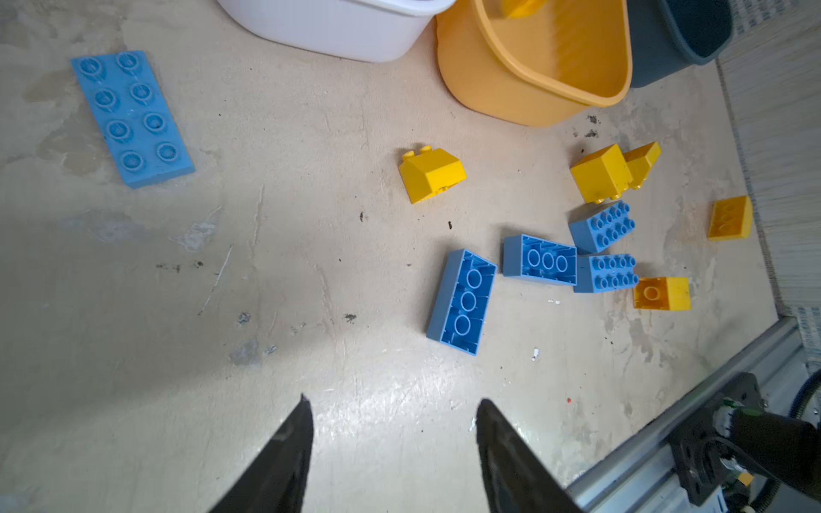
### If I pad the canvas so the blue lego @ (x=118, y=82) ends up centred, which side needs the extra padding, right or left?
left

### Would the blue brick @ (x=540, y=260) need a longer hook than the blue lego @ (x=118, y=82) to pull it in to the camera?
yes

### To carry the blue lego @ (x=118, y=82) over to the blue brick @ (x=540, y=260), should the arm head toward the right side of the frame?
yes

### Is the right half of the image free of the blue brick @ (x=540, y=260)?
no

